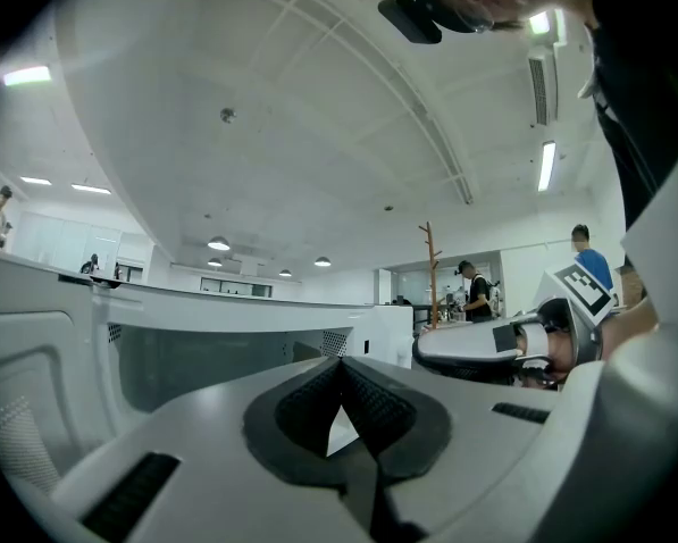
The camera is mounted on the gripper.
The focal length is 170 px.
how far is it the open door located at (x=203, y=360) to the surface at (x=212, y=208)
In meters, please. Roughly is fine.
About 4.9 m

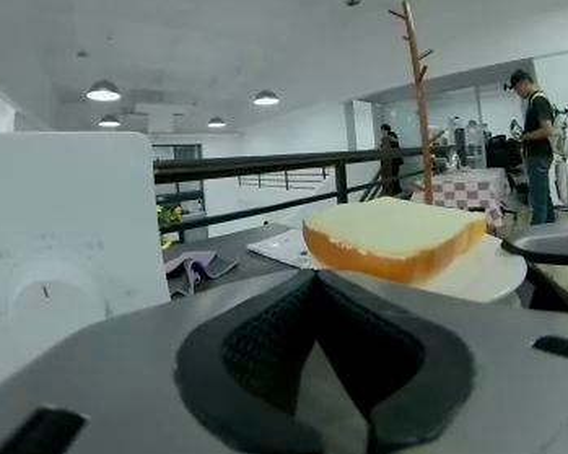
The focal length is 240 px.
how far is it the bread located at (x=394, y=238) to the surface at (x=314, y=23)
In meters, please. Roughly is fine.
About 4.7 m

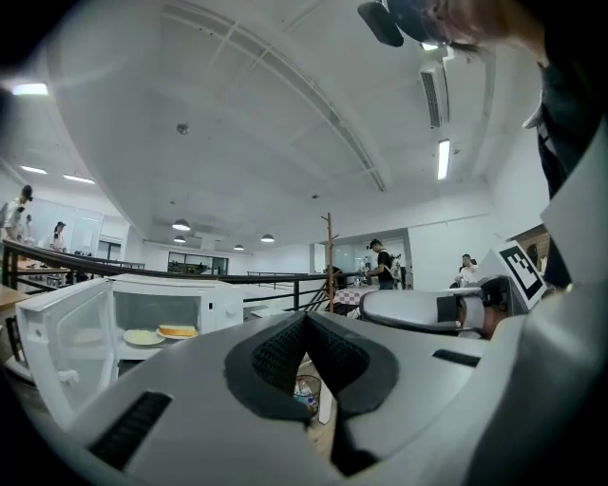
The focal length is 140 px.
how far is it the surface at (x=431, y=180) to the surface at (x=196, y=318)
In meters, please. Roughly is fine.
About 5.1 m

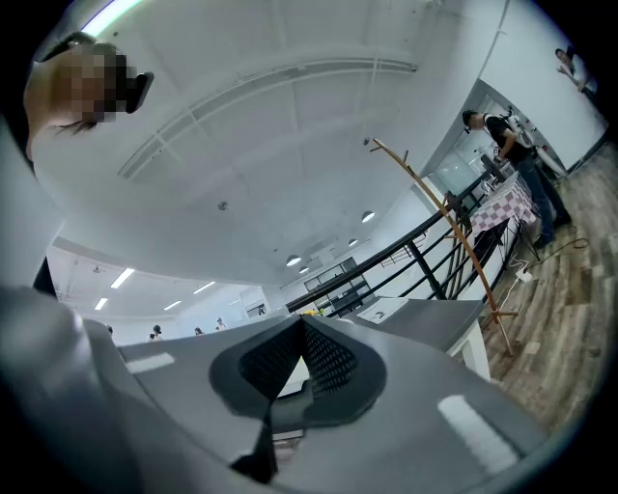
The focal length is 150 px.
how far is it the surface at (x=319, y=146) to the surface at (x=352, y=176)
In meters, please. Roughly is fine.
About 1.7 m

